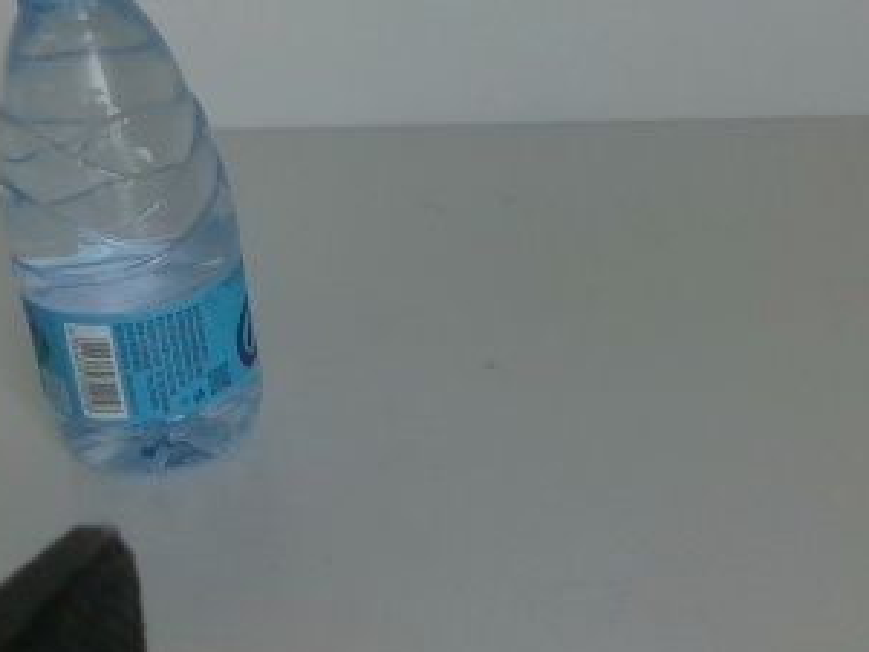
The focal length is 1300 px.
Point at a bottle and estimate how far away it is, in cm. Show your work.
Location: (119, 223)
Edge pixels: (4, 211), (223, 170)
Size in the image = √((223 - 4)² + (211 - 170)²) = 223 px
Physical size ≈ 6.3 cm
Distance = focal length × physical size / size in the image = 1300 × 6.3 / 223 = 36.7 cm
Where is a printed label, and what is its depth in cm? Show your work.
Location: (140, 367)
Edge pixels: (42, 371), (252, 334)
Size in the image = √((252 - 42)² + (371 - 334)²) = 213 px
Physical size ≈ 6.4 cm
Distance = focal length × physical size / size in the image = 1300 × 6.4 / 213 = 39.1 cm
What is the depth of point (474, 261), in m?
0.528
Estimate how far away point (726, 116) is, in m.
0.631
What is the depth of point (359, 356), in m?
0.466
